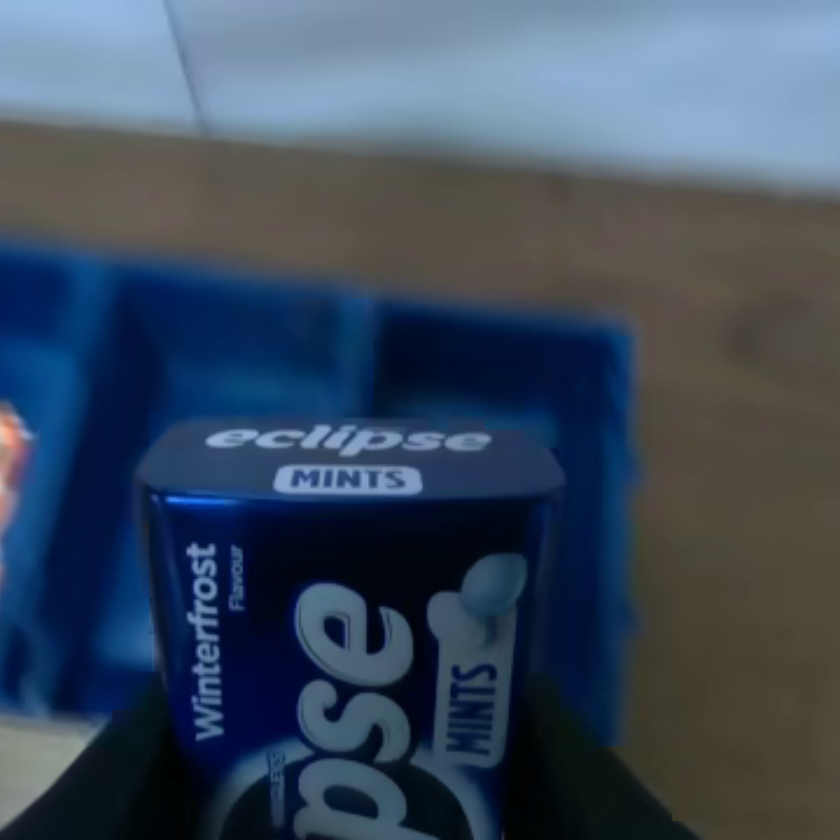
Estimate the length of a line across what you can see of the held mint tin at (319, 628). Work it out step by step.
Real span ≈ 3.4 cm
Opposite edges: (157, 628), (533, 628)
Apparent span = 533 − 157 = 376 px
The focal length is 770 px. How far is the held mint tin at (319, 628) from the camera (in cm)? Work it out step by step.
Distance from the camera = focal length × real span ÷ apparent span = 770 × 3.4 ÷ 376 = 7.0 cm
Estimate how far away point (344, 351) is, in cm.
27.7
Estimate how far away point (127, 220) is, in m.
0.388
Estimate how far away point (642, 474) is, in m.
0.349
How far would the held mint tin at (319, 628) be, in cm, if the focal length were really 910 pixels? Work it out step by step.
Distance from the camera = focal length × real span ÷ apparent span = 910 × 3.4 ÷ 376 = 8.2 cm
